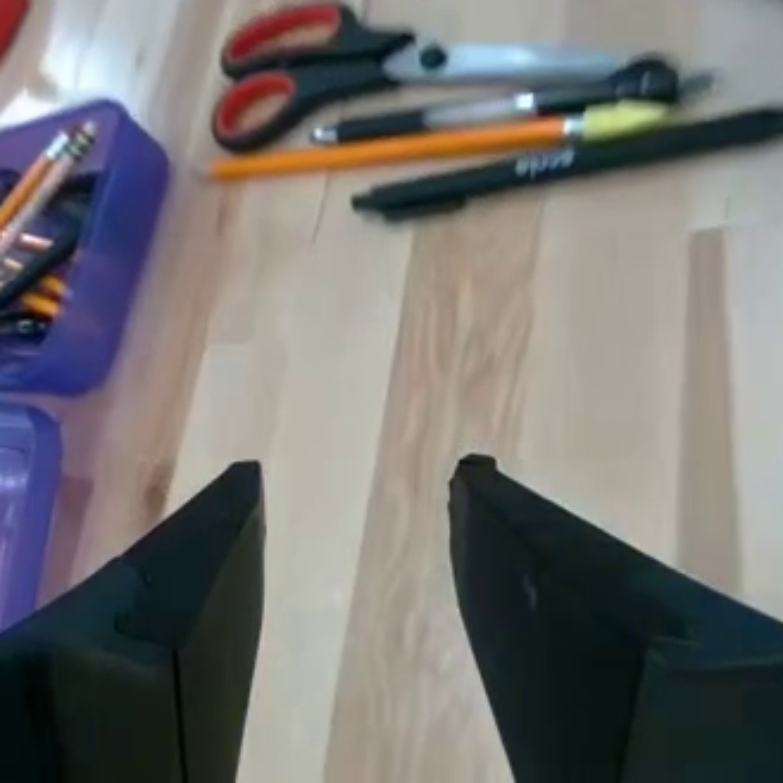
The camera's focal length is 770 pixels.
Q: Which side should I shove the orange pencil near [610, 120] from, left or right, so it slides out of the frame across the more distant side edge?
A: right
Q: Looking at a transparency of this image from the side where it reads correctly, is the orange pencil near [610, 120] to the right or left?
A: right
